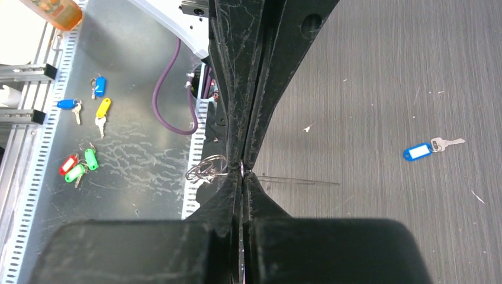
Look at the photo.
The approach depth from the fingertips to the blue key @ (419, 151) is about 18.9 cm.
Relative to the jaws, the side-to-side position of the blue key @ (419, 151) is 29.8 cm to the right.
